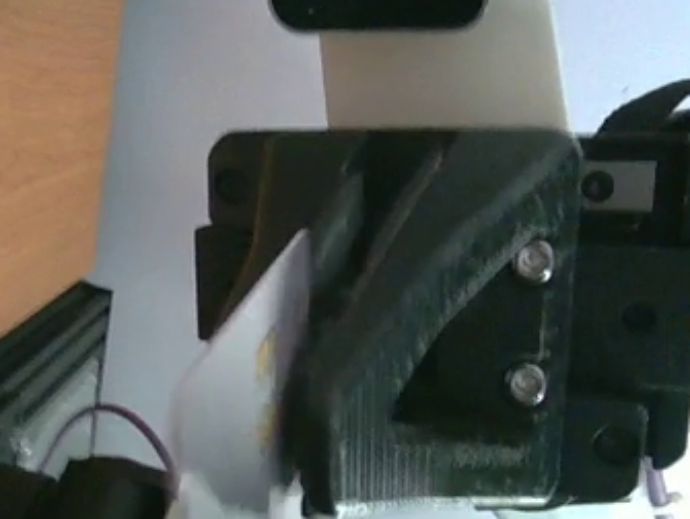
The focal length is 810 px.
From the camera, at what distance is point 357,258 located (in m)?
0.14

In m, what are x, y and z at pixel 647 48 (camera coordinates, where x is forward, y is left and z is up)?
(0.695, -0.245, 0.171)

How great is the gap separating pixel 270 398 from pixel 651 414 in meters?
0.10

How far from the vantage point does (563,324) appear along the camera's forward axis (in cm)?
14.3

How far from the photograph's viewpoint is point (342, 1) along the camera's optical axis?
159 millimetres

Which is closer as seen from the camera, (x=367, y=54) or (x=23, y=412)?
(x=367, y=54)

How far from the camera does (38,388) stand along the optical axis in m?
0.61

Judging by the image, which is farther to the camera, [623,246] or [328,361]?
[623,246]

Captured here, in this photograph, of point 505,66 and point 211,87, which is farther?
point 211,87

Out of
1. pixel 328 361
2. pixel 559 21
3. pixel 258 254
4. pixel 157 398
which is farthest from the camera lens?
pixel 157 398

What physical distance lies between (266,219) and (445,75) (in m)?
0.06

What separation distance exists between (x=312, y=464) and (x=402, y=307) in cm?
2.4

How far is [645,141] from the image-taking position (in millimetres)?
158

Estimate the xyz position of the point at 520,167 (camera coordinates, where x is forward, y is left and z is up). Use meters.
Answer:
(0.132, -0.027, 0.014)

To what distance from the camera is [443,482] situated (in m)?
0.12

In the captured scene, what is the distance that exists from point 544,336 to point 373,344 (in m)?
0.05

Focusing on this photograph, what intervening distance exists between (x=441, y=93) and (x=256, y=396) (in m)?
0.10

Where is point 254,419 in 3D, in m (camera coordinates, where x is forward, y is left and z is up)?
(0.086, 0.010, -0.017)

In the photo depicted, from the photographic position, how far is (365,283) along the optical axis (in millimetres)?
105

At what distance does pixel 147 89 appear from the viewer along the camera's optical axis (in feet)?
2.36

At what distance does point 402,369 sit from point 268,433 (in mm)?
21

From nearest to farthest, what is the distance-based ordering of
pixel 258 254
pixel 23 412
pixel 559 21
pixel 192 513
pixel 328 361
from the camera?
pixel 192 513, pixel 328 361, pixel 258 254, pixel 23 412, pixel 559 21

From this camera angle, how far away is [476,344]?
141mm
